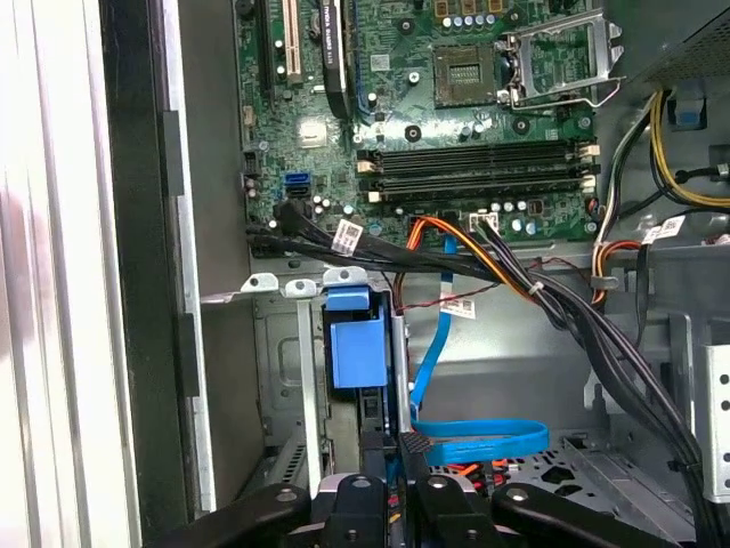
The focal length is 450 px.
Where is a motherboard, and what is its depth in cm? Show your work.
Pixel: (383, 120)
Edge pixels: (242, 122), (592, 122)
Size in pixels = 592 − 242 = 350 px
True size ≈ 24.3 cm
Depth = focal length × true size / size in pixels = 450 × 24.3 / 350 = 31.2 cm
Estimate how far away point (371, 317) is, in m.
0.183
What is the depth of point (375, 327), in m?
0.180
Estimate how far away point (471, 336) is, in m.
0.337
